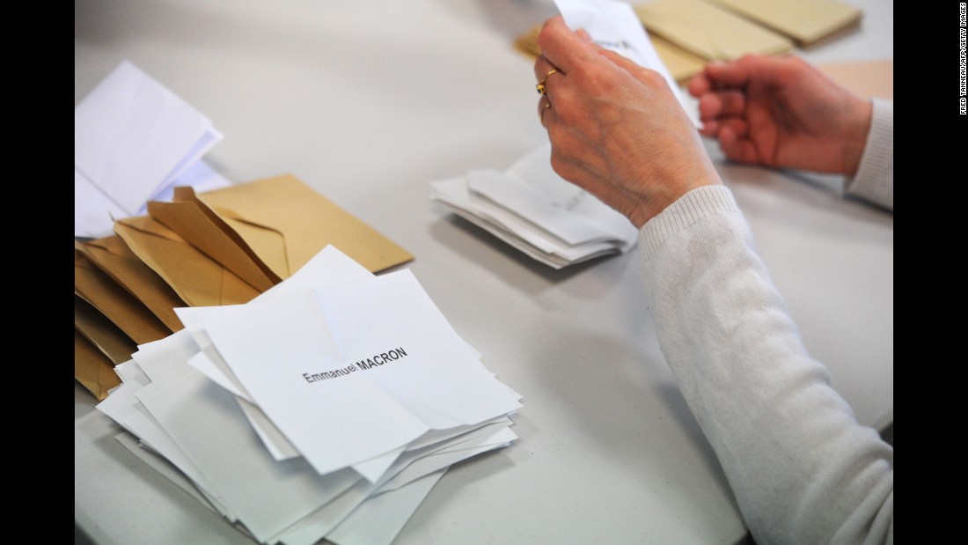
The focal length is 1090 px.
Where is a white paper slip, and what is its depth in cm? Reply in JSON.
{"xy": [309, 382], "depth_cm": 53.8}
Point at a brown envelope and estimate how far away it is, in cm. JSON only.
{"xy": [298, 224], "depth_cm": 69.7}
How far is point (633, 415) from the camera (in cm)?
60.5
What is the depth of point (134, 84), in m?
0.775
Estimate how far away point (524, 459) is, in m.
0.569
